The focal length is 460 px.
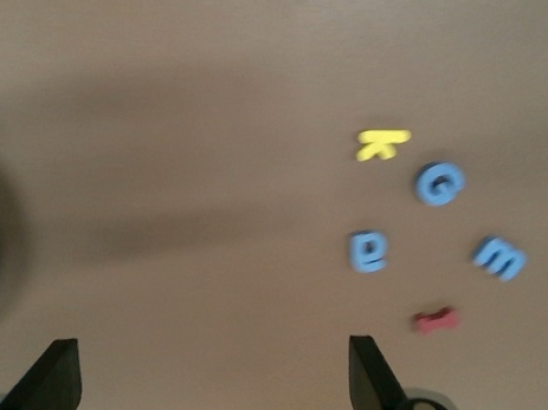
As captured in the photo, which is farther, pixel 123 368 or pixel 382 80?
pixel 123 368

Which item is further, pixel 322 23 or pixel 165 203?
pixel 165 203

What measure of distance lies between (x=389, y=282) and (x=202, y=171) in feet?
0.579

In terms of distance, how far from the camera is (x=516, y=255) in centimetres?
37.5

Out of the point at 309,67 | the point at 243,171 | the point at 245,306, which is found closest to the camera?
the point at 309,67

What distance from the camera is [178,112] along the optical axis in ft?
1.040

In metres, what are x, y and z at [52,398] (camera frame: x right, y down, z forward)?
(-0.062, 0.055, 0.127)

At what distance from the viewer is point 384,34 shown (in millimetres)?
312

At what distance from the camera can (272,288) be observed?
0.374m

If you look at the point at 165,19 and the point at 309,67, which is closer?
the point at 165,19

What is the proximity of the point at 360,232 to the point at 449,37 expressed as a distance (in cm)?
15.4

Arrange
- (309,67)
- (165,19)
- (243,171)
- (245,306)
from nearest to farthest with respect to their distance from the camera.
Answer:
(165,19) → (309,67) → (243,171) → (245,306)

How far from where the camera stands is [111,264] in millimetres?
354

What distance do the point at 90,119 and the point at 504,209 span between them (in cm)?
32.0

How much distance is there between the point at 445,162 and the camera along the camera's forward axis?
1.144 ft

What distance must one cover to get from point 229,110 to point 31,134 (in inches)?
5.60

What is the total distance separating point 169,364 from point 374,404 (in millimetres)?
304

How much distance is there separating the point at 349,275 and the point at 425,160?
0.355 feet

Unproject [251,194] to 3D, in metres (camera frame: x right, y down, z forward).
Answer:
(-0.017, -0.008, 0.344)

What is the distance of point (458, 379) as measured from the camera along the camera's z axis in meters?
0.423

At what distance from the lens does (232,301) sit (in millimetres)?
375

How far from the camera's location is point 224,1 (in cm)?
29.4

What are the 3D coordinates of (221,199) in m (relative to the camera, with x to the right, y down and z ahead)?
(-0.040, -0.005, 0.343)
